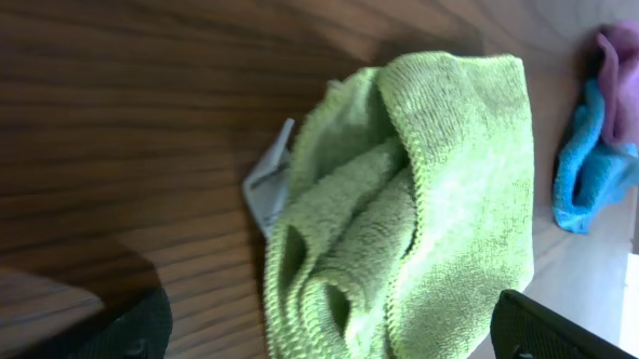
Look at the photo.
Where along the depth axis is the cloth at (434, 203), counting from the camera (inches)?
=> 5.0 inches
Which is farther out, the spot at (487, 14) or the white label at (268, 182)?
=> the spot at (487, 14)
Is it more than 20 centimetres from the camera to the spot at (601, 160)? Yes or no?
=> yes
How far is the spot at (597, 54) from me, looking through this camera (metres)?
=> 0.419 metres
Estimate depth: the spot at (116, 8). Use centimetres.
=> 8.8 centimetres
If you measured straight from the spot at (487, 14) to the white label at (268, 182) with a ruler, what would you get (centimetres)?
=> 19.0 centimetres
